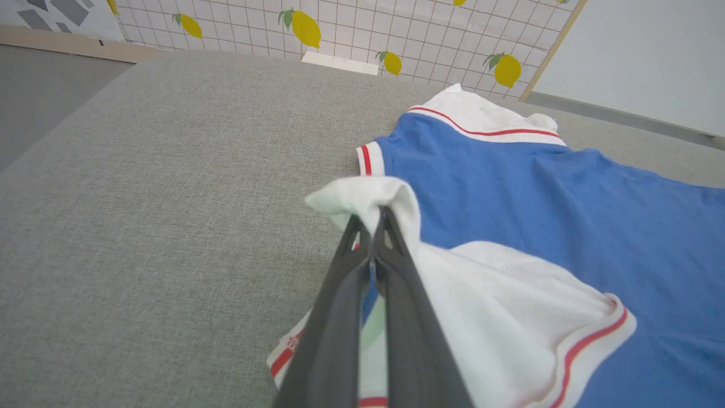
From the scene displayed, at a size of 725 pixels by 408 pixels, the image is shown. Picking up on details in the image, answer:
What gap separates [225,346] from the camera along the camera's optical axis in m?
0.140

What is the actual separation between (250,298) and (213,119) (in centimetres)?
16.9

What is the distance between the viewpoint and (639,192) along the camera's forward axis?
23.9cm

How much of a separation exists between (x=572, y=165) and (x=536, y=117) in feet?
0.251

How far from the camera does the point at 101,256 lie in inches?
6.34

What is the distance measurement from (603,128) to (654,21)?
32.54 inches

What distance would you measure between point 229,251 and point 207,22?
808 millimetres

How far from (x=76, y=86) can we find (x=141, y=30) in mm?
243

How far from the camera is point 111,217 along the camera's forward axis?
17.8 centimetres

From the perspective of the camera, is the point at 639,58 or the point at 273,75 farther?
the point at 639,58

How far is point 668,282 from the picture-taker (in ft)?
0.605

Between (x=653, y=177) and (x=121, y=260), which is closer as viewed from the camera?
(x=121, y=260)

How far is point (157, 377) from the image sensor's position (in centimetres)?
12.9

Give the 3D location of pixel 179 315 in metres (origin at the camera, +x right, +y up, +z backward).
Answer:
(-0.096, -0.065, -0.146)

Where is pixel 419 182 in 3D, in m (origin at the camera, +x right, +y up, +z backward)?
(0.044, 0.009, -0.209)

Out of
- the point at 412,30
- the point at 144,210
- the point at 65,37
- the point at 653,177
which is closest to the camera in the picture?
the point at 144,210

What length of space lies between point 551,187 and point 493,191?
49 millimetres

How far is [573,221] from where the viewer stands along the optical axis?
0.665 feet

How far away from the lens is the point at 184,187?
0.646ft

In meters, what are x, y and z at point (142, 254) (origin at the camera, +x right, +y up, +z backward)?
(-0.131, -0.036, -0.164)

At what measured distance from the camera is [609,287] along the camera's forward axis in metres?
0.175

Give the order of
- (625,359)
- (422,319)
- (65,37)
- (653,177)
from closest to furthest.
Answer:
(422,319) → (625,359) → (653,177) → (65,37)

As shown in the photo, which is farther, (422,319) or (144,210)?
(144,210)
